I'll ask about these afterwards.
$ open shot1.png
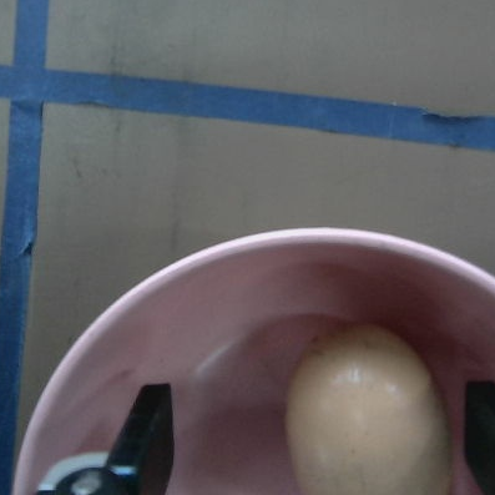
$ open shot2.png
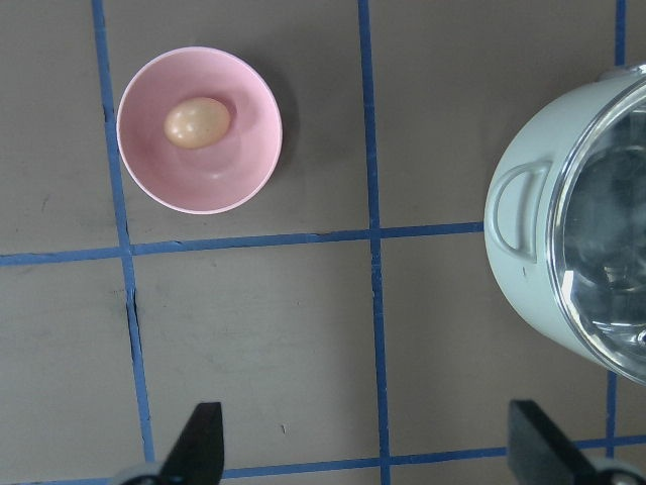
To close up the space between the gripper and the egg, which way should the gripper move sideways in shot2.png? left
